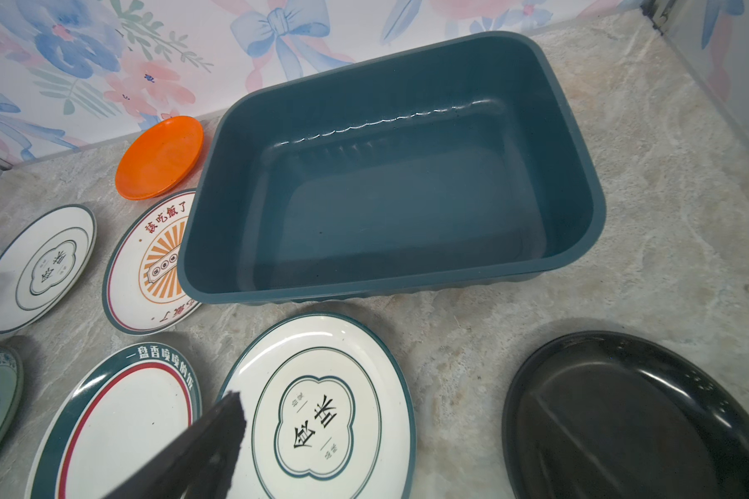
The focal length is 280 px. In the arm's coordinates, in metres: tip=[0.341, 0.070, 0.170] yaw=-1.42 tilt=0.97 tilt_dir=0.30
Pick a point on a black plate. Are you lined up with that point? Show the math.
Black plate: at (620, 423)
Going straight down, the gripper lands at: (425, 410)
Offset right in the picture: about 0.134 m
Offset up in the picture: about -0.006 m
Picture right, in the arm's axes = (cos(yaw), sin(yaw)) = (cos(-1.42), sin(-1.42)) = (0.150, -0.989)
Picture up, in the arm's axes = (-sin(yaw), cos(yaw)) = (0.989, 0.150)
Move = offset right * picture right + offset up * picture up = 0.134 * (0.150, -0.989) + (-0.006) * (0.989, 0.150) = (0.014, -0.133) m
Target = tip + move = (0.341, 0.070) + (0.014, -0.133) = (0.355, -0.063) m
Distance to move = sqrt(0.014^2 + (-0.133)^2) = 0.134 m
Lined up (within 0.02 m)? 0.134 >= 0.02, so no
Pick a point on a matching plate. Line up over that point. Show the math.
Matching plate: at (145, 300)
Going straight down, the gripper lands at: (425, 410)
Offset right in the picture: about -0.334 m
Offset up in the picture: about 0.111 m
Picture right, in the arm's axes = (cos(yaw), sin(yaw)) = (cos(-1.42), sin(-1.42)) = (0.150, -0.989)
Picture up, in the arm's axes = (-sin(yaw), cos(yaw)) = (0.989, 0.150)
Move = offset right * picture right + offset up * picture up = -0.334 * (0.150, -0.989) + 0.111 * (0.989, 0.150) = (0.060, 0.347) m
Target = tip + move = (0.341, 0.070) + (0.060, 0.347) = (0.401, 0.417) m
Distance to move = sqrt(0.060^2 + 0.347^2) = 0.352 m
Lined up already (within 0.02 m)? 0.352 >= 0.02, so no
